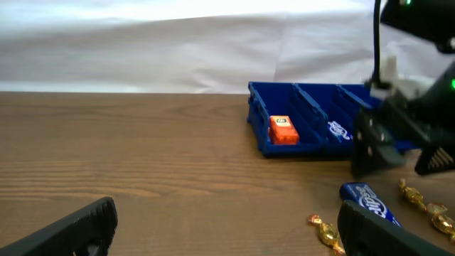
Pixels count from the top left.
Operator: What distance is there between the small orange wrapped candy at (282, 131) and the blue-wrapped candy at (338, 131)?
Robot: 125 millimeters
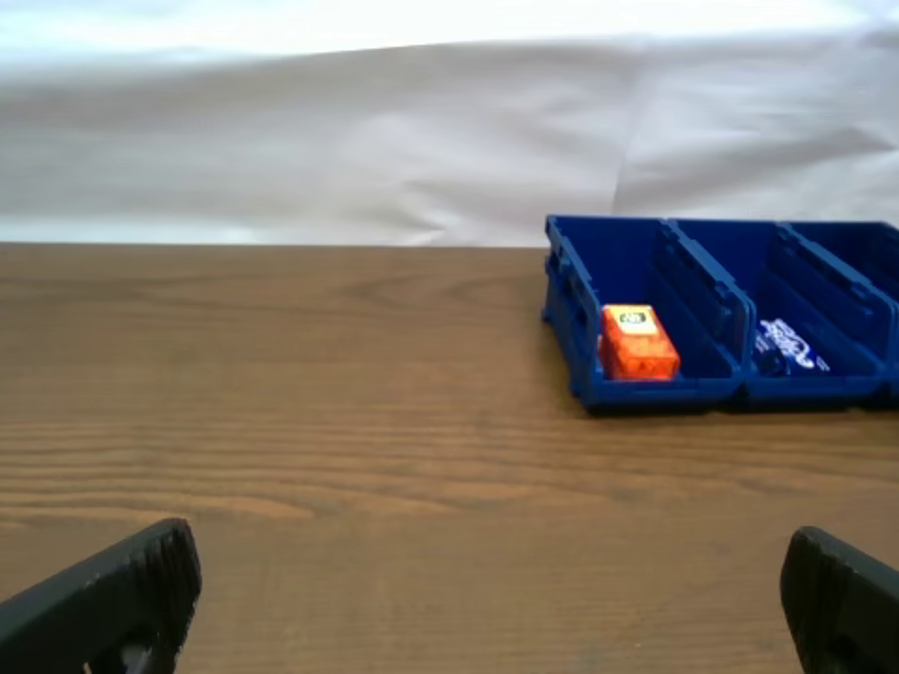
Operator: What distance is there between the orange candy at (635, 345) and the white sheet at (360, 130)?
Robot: 330 millimeters
